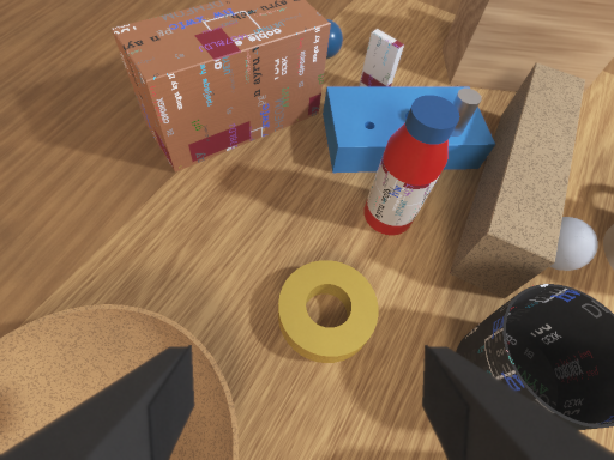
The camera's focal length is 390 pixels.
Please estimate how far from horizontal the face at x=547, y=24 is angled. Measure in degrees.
90°
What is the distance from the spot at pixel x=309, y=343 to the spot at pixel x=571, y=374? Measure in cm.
17 cm
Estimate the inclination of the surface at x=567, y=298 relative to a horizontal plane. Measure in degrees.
89°
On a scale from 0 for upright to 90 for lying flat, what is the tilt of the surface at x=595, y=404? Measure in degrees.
2°
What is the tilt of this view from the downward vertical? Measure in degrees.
31°
